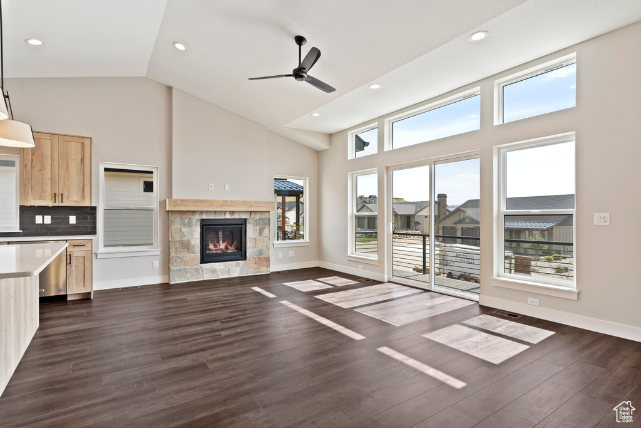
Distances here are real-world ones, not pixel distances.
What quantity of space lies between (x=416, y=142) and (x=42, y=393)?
528 cm

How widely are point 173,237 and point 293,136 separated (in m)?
3.15

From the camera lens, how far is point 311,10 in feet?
11.0

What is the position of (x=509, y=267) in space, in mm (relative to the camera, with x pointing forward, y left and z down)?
(4254, -2442, 694)

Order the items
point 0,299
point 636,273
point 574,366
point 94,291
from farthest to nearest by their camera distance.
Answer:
point 94,291 > point 636,273 > point 574,366 > point 0,299

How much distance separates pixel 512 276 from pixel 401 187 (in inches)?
88.4

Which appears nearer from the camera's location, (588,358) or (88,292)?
(588,358)

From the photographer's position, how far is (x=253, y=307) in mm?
4309

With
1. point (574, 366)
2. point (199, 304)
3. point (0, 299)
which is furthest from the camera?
point (199, 304)

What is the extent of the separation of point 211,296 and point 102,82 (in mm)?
3960

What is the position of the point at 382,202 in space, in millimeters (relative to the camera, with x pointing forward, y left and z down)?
(6027, -1138, -217)

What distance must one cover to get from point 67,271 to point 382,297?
14.7 feet

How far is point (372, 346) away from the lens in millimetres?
3004

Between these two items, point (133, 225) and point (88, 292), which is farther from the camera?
point (133, 225)

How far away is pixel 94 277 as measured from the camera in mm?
5371

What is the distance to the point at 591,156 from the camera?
135 inches

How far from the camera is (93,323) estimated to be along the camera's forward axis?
365 cm

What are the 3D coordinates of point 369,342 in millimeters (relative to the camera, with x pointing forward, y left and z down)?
(3109, -463, 1210)

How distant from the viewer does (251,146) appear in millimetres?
6715

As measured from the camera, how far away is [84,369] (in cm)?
256

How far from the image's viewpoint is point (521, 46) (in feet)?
11.5

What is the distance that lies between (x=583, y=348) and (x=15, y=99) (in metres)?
7.64

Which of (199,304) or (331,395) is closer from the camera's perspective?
(331,395)
